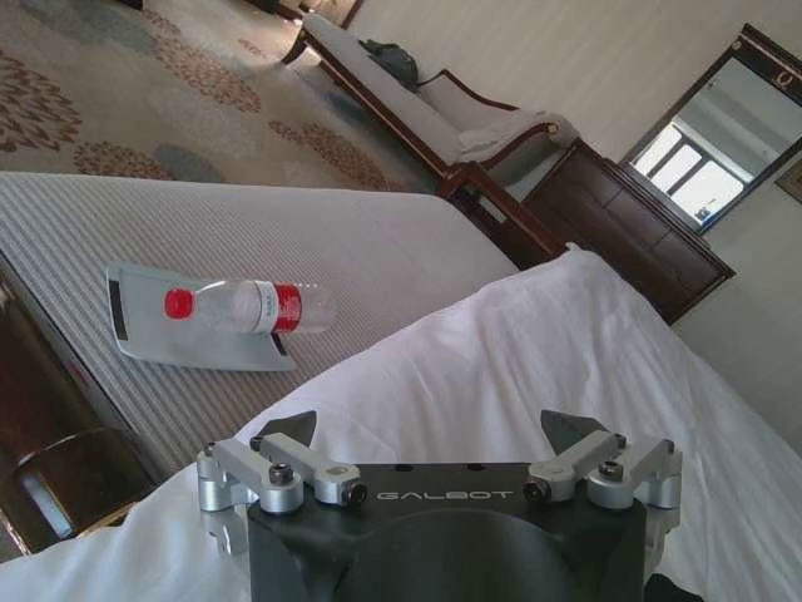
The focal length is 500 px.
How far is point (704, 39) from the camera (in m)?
2.940
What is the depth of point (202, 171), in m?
1.737
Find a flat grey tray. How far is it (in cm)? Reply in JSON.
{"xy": [152, 343], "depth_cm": 49.0}
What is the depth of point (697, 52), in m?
2.966
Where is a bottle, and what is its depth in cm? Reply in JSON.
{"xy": [244, 305], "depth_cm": 55.6}
